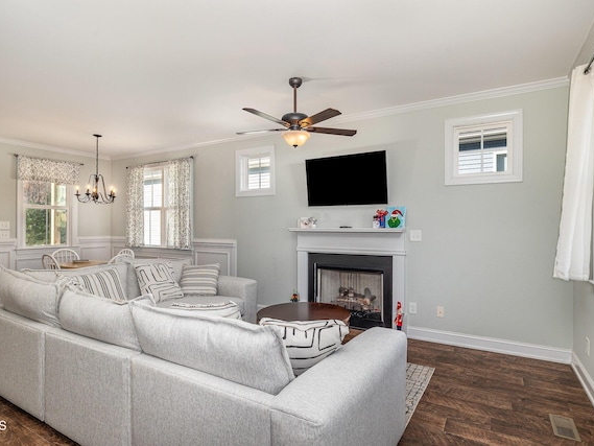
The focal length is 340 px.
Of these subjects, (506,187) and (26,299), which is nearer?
(26,299)

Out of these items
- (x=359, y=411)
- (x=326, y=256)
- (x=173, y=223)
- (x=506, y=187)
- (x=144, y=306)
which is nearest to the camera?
(x=359, y=411)

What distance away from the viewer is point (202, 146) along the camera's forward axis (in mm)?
5672

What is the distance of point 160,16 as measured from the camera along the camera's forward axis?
7.59 feet

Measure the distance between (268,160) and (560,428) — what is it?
420 centimetres

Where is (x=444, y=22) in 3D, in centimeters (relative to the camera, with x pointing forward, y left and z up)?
(233, -101, 138)

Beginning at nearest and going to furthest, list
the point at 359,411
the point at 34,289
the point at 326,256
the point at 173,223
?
the point at 359,411 < the point at 34,289 < the point at 326,256 < the point at 173,223

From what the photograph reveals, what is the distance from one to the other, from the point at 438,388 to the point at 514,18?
9.01ft

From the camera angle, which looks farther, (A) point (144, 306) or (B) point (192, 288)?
(B) point (192, 288)

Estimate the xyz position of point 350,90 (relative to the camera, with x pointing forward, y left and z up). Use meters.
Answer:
(3.48, -0.55, 1.35)

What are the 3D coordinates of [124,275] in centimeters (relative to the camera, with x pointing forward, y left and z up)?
(380, 188, -57)

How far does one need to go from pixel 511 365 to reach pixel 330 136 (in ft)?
10.3

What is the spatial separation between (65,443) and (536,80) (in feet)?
15.2

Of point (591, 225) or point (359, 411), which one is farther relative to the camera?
point (591, 225)

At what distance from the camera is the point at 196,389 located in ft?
4.64

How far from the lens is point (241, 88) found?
344cm

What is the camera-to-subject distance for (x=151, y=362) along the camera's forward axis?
160 centimetres

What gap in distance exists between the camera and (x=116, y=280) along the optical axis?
357 centimetres

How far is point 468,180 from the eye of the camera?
11.8 feet

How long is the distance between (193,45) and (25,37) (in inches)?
47.1

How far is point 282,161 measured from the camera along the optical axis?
481cm

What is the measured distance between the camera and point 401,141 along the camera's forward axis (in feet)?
13.0

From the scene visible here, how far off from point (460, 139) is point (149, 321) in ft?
11.5
